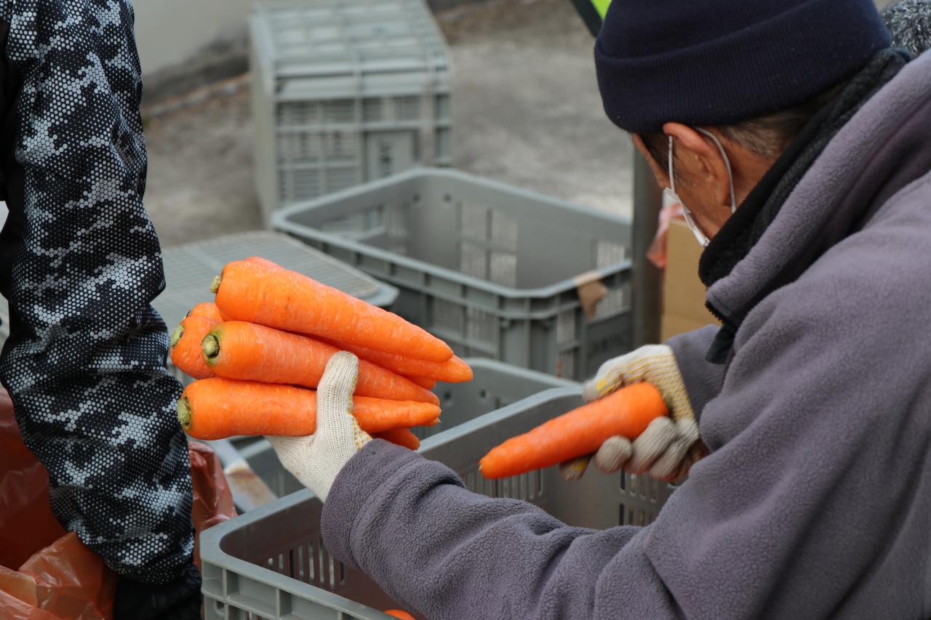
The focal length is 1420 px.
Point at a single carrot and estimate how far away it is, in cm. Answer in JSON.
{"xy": [280, 411], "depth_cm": 116.3}
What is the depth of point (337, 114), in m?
2.497
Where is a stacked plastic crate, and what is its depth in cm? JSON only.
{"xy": [484, 266], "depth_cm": 229.3}
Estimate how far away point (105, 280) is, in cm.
114.2
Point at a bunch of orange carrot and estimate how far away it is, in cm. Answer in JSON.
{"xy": [294, 355], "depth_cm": 118.3}
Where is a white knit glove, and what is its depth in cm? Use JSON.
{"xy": [329, 433], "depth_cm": 113.9}
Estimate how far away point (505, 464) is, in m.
1.230
